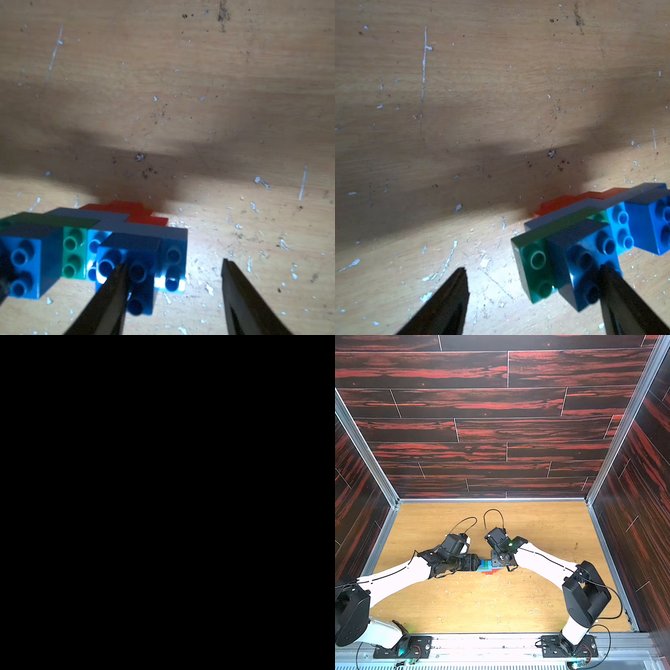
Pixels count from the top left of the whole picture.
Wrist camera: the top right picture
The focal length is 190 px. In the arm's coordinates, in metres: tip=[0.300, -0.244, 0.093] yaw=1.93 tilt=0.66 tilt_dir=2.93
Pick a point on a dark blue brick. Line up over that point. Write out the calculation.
Dark blue brick: pixel (583, 257)
Where the gripper would land: (529, 275)
Offset right in the image ≈ 0.019 m
Offset up in the image ≈ 0.012 m
Image right, in the arm's axes = (cos(yaw), sin(yaw)) = (cos(1.93), sin(1.93)) = (-0.352, 0.936)
Image up, in the arm's axes = (-sin(yaw), cos(yaw)) = (-0.936, -0.352)
Move = offset right * image right + offset up * image up = 0.019 * (-0.352, 0.936) + 0.012 * (-0.936, -0.352) = (-0.018, 0.014) m
Goal = tip + move = (0.300, -0.244) + (-0.018, 0.014) = (0.282, -0.230) m
Length of the move = sqrt((-0.018)^2 + 0.014^2) = 0.023 m
Lined up to begin with (within 0.02 m)? 0.023 >= 0.02, so no
